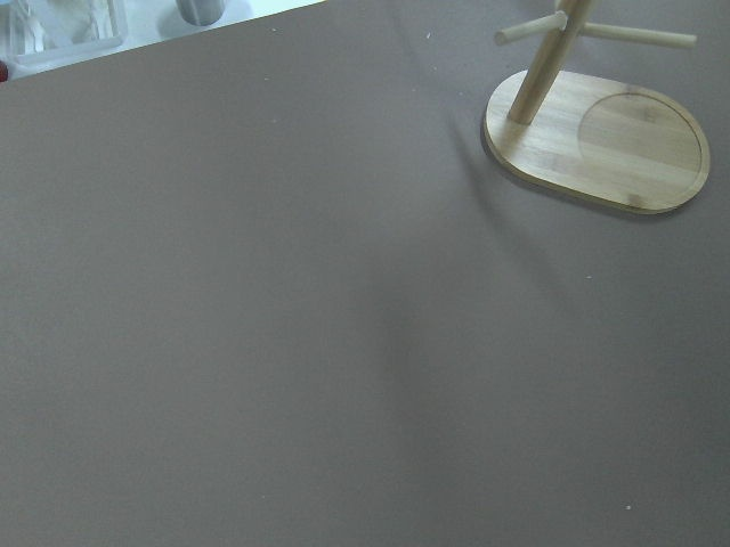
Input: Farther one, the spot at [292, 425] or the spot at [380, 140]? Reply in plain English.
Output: The spot at [380, 140] is farther.
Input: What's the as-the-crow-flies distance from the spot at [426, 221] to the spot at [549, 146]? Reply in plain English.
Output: That's roughly 14.2 cm.
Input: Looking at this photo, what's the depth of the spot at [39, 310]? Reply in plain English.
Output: The depth is 44.7 cm.
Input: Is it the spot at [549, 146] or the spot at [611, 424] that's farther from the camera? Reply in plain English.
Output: The spot at [549, 146], it's more distant.
